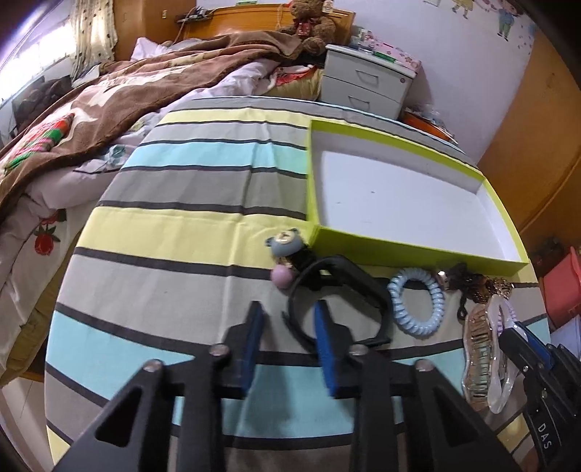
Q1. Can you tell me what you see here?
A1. A striped table holds a lime-green and white tray, a black band, a blue hair tie and other small accessories, with a bed and a teddy bear in the background.

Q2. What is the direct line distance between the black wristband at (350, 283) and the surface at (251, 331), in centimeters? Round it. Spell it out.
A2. Seven centimetres.

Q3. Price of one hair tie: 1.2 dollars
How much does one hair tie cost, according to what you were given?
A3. One hair tie costs 1.2 dollars.

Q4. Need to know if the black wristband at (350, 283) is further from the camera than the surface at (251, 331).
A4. Yep.

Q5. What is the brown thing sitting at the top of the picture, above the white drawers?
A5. A teddy bear

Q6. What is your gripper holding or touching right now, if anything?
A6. Nothing that can be seen

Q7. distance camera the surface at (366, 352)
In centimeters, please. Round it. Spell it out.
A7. Eight centimetres.

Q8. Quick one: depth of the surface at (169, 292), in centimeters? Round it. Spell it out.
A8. Thirteen centimetres.

